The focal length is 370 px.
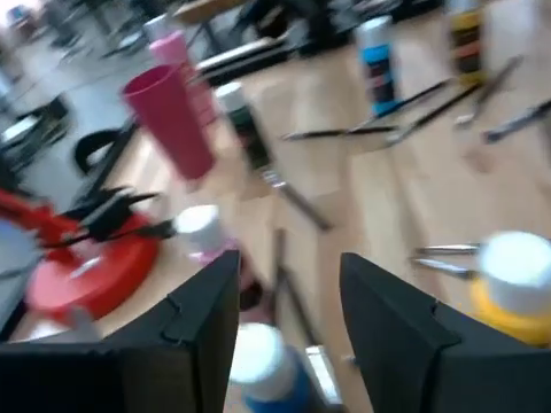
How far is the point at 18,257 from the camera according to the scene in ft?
7.394

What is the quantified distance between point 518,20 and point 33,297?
66.4 cm

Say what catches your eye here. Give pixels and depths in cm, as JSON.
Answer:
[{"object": "white-capped blue bottle", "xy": [262, 366], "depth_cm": 15.4}]

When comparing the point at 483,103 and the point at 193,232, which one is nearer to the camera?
the point at 193,232

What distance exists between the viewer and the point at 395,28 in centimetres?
61.5

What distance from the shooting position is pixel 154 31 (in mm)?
513

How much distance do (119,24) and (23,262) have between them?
14.226 feet

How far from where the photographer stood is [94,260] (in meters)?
0.374

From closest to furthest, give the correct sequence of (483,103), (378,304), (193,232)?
(378,304) → (193,232) → (483,103)

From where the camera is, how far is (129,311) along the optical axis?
0.343m

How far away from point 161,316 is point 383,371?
0.047m

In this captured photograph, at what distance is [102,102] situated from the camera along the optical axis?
401.7 centimetres

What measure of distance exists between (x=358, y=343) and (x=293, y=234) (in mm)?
253

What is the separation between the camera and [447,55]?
489 millimetres

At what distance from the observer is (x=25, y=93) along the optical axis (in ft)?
13.516

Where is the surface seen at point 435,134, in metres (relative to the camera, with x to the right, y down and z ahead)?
(0.161, -0.072, 0.379)

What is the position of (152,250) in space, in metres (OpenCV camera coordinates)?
(-0.128, 0.046, 0.381)

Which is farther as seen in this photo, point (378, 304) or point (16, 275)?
point (16, 275)
